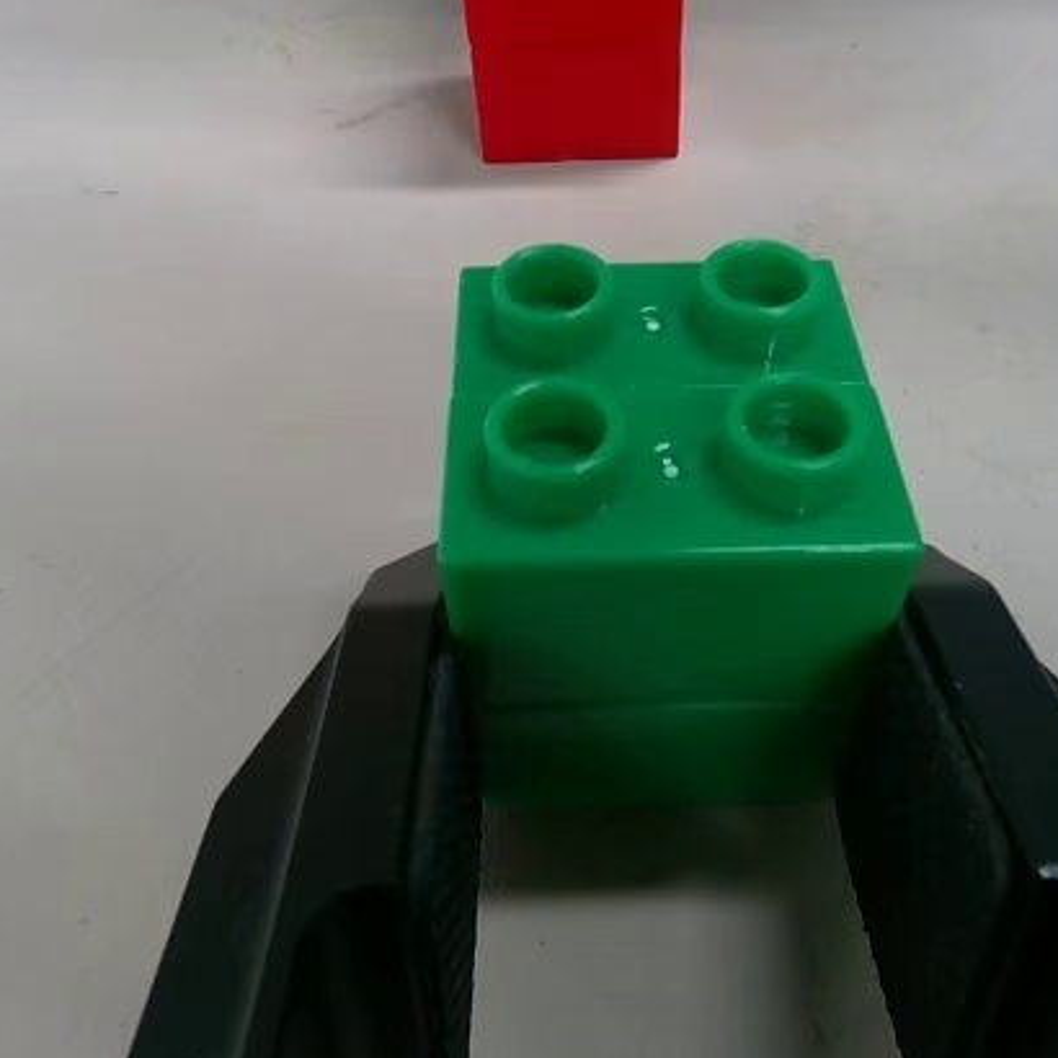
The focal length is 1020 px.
**How long is the studded green cube, measured along its longest visible side? In mm, please. Return JSON.**
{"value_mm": 47}

**width of the studded green cube? In mm, please. Return JSON.**
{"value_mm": 33}

**What's the range from the camera to the studded green cube? In mm, please. Return JSON.**
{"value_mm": 70}

